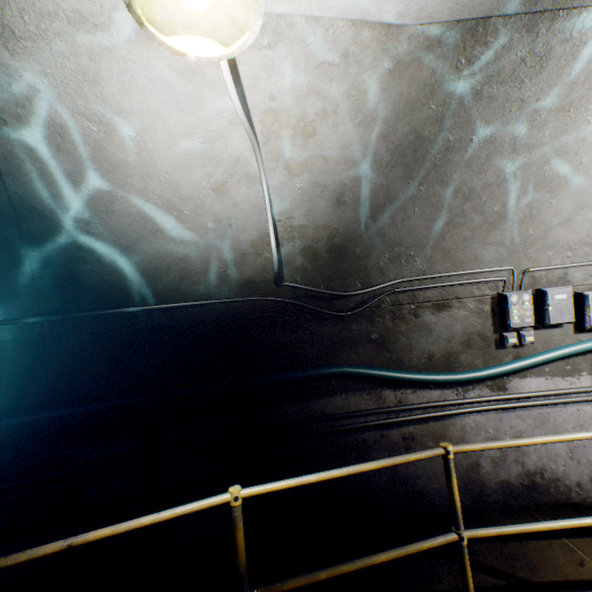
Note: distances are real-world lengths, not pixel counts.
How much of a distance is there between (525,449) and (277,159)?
3893 mm

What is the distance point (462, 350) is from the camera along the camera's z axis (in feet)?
10.8

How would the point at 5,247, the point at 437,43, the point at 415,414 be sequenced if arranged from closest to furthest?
the point at 437,43, the point at 5,247, the point at 415,414

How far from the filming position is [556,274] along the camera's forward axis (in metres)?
3.21

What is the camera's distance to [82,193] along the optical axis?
221 centimetres

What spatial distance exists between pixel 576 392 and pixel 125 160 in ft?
15.6

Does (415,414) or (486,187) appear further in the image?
(415,414)

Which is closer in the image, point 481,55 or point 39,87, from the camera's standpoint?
point 39,87

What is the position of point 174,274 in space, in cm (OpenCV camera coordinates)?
(-112, -20, 272)

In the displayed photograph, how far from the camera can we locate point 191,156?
7.43ft

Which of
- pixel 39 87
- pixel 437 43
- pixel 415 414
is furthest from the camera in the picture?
pixel 415 414

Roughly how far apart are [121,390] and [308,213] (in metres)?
2.35

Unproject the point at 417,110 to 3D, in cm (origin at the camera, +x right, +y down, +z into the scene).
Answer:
(95, -144, 230)

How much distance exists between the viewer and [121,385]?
2672mm

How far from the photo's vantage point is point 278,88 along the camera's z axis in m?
2.03

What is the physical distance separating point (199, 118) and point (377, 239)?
75.9 inches

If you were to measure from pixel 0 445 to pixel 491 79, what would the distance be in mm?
4631

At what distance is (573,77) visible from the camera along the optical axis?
220 centimetres

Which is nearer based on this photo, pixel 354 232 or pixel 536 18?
pixel 536 18

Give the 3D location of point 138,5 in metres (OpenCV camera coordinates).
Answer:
(-0.56, -1.03, 1.05)

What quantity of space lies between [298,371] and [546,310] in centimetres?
270

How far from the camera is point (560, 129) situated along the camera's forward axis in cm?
251

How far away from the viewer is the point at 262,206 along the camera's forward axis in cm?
265
